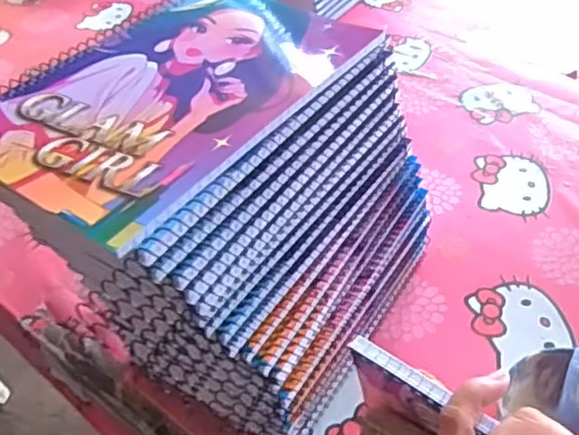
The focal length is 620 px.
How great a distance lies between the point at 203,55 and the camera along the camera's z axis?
0.378 meters

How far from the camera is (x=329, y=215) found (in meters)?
0.397

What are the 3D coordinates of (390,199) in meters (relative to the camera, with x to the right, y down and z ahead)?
(0.076, -0.015, 0.456)

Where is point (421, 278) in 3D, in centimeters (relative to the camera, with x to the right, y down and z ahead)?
(11.3, 5.0, 52.4)

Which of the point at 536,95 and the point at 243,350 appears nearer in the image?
the point at 243,350

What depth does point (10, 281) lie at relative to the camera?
0.604 metres

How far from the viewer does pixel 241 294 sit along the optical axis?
0.354m

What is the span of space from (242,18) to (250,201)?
0.143 metres

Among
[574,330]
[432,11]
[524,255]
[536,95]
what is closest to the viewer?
[574,330]

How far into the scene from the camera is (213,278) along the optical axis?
1.061 ft

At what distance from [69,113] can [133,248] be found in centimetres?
11.1

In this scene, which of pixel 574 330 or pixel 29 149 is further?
pixel 574 330

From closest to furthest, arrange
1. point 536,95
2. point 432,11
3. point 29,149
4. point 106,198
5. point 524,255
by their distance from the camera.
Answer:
point 106,198
point 29,149
point 524,255
point 536,95
point 432,11

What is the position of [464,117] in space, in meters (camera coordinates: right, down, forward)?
(0.195, -0.110, 0.660)

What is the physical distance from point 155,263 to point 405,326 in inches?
10.37

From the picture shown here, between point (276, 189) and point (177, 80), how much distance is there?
0.292 feet

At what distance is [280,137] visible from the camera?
32.8 centimetres

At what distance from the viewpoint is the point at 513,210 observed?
559mm

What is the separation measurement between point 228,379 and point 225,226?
3.65 inches

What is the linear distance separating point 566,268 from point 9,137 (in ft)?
1.369

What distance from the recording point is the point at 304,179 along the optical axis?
1.172ft

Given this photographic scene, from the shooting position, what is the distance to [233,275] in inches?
13.20
